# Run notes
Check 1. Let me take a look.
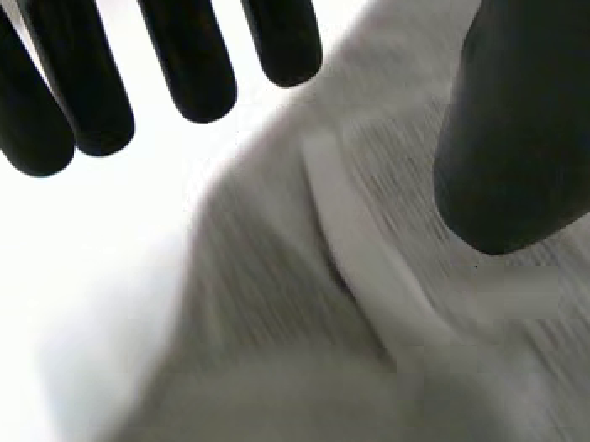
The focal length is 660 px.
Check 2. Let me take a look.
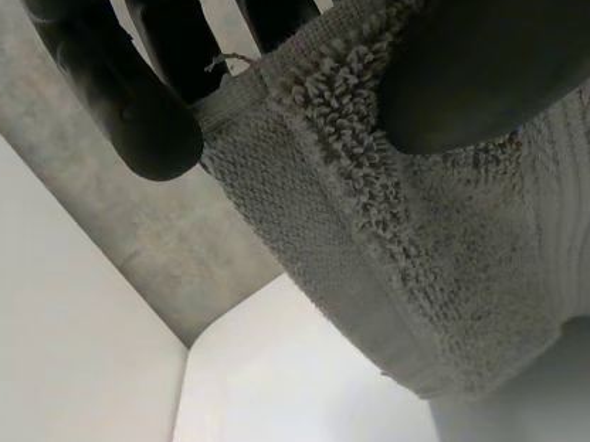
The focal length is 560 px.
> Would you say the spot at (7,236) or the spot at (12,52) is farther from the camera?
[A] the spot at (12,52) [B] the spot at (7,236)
[A]
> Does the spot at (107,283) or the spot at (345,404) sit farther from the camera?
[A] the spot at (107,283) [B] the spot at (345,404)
[A]
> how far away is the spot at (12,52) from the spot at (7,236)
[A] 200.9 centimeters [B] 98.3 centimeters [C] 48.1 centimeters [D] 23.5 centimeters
[D]
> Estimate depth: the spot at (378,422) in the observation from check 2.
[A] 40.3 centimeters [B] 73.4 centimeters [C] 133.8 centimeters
[A]
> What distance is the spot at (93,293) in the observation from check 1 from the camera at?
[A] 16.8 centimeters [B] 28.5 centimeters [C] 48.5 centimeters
[B]
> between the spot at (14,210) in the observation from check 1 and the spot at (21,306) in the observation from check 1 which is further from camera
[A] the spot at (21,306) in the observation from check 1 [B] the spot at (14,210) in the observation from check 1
[B]
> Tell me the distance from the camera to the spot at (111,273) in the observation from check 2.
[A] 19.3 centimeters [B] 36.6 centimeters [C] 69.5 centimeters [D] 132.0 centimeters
[C]
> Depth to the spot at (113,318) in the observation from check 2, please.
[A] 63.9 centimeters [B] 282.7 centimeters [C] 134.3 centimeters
[A]
